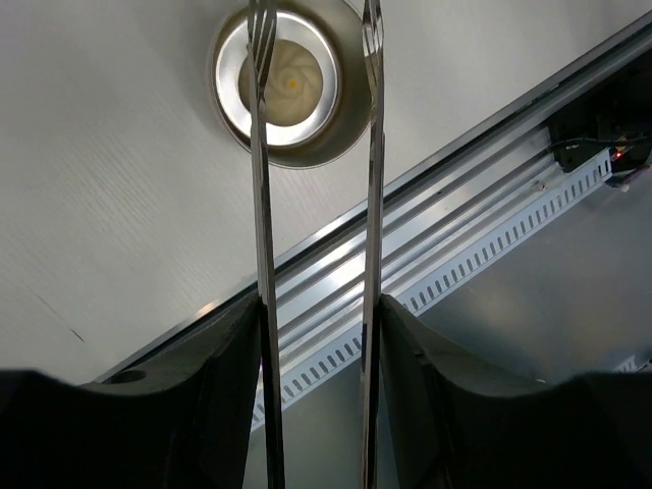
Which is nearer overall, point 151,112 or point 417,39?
point 151,112

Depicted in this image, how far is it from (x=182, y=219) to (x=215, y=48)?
131mm

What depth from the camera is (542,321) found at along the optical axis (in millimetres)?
524

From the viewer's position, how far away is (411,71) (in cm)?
34.6

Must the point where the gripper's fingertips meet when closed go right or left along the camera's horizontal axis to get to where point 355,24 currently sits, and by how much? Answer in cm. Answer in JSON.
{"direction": "right", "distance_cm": 2.2}

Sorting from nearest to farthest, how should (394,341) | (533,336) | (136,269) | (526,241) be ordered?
(394,341) < (136,269) < (526,241) < (533,336)

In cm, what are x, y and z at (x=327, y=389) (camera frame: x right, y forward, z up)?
(0.0, 43.4, -15.5)

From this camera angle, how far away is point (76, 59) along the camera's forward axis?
10.35 inches

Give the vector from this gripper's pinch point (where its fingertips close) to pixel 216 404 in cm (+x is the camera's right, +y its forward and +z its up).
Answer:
(-2.1, -6.9, -1.3)

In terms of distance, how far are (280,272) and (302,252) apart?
2.7 cm

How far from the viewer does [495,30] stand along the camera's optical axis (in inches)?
14.18

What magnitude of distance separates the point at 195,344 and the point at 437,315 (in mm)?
399

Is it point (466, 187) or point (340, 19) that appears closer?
point (340, 19)

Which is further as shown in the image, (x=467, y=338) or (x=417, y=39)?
(x=467, y=338)

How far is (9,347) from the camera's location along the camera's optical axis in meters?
0.309

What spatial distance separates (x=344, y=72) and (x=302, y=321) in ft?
0.753

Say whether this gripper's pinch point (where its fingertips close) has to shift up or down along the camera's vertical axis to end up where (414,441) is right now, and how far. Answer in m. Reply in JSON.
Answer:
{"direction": "down", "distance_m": 0.025}

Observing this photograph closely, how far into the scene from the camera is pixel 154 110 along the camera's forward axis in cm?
28.8

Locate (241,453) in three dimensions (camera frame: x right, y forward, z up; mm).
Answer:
(-23, 106, -56)

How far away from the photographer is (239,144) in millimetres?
306

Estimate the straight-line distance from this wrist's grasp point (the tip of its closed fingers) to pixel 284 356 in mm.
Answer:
270

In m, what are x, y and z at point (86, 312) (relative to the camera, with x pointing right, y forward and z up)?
(-0.196, 0.320, -0.052)

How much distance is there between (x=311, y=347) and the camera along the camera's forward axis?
40.8 cm

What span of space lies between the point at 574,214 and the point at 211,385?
0.517 meters

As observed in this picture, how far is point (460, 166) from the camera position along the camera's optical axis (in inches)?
15.68

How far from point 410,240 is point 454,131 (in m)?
0.114

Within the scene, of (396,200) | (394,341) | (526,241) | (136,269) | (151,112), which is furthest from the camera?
(526,241)
